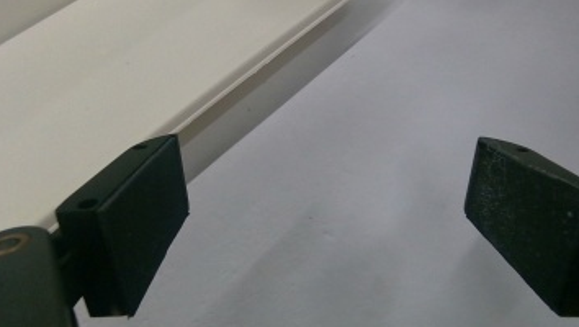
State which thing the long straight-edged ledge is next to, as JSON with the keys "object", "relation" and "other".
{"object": "long straight-edged ledge", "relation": "next to", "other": "pale flat surface"}
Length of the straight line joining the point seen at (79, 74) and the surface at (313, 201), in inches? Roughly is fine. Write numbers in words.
seven inches
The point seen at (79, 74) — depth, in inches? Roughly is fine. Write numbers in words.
nine inches
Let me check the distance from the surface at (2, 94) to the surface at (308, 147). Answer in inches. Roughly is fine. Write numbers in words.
eight inches
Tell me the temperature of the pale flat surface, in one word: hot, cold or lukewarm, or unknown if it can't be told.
Unknown
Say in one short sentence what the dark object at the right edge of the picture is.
It is a gripper finger.
